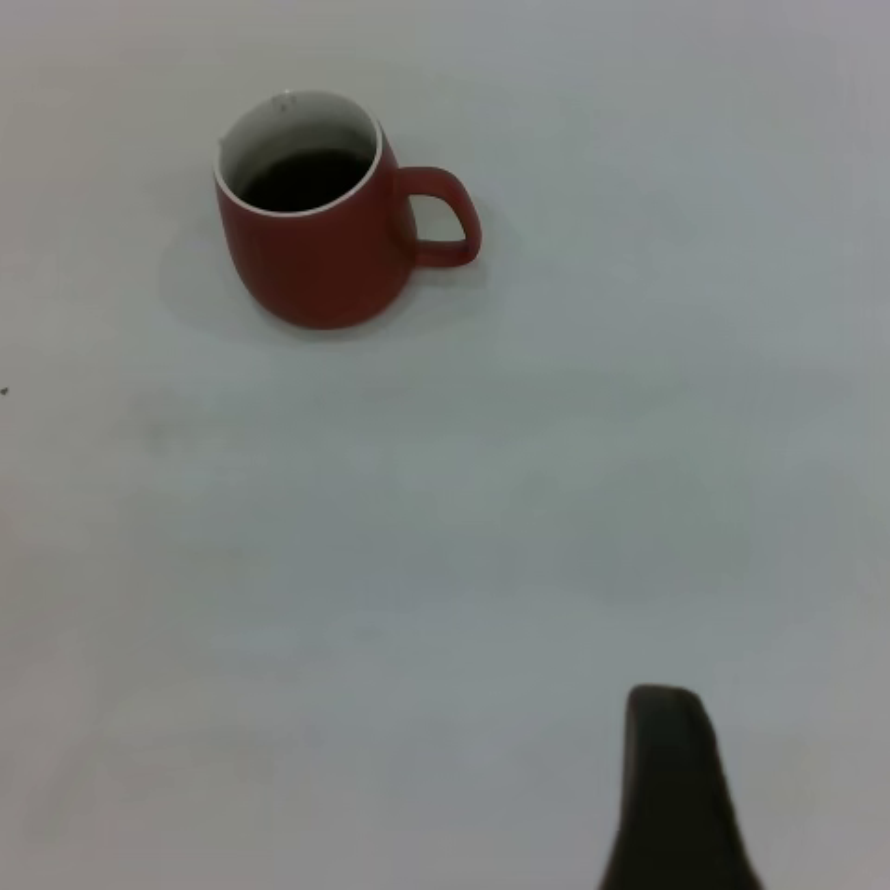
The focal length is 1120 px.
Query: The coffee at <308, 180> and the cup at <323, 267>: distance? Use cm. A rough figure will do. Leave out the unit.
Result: 7
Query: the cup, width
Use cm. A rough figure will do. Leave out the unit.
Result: 9
